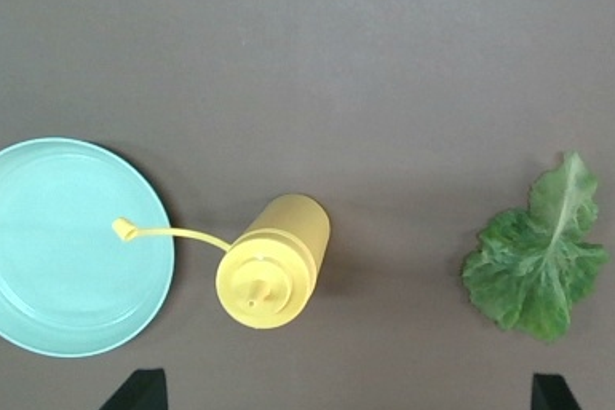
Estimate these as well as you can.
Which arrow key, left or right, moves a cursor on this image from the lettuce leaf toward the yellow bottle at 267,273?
Left
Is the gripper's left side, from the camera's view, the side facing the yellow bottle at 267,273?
Yes
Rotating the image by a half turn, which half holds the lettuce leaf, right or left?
Left
